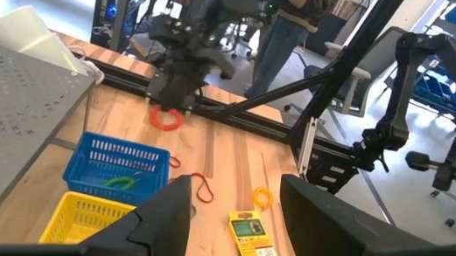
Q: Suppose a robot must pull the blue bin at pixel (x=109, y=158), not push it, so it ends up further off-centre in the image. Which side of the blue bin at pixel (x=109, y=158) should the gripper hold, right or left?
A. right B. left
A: B
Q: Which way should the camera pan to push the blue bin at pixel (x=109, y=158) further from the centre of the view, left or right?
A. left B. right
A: B
